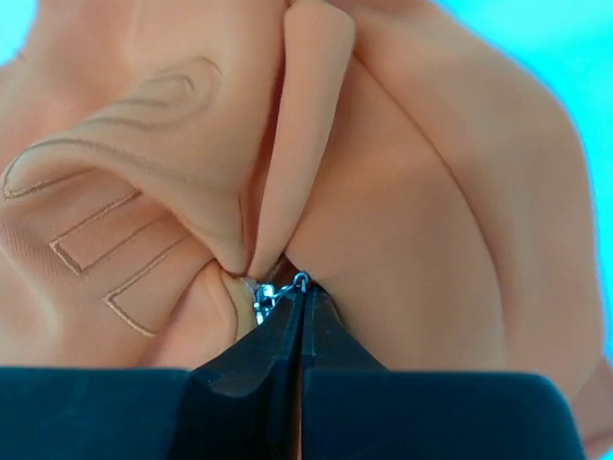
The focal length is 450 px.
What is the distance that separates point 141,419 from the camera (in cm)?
3.2

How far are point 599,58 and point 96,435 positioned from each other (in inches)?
12.77

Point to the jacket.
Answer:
(406, 194)

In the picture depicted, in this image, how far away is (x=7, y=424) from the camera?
3.2 centimetres

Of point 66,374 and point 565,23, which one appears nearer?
point 66,374

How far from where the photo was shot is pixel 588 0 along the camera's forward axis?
26.0 cm

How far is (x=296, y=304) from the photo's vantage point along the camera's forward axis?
0.120 m

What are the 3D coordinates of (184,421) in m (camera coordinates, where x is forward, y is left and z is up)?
(0.034, 0.009, -0.015)

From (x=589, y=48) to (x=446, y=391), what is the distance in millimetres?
307

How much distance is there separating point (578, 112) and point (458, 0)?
0.100 meters

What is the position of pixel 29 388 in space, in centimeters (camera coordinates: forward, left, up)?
(3.4, 2.1, -1.2)

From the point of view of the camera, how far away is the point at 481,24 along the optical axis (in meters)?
0.262

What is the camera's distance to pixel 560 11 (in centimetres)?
26.1

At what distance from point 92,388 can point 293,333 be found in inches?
2.68

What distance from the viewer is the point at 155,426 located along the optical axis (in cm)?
3.1

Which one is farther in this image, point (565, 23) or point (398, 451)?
point (565, 23)

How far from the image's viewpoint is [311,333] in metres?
0.098
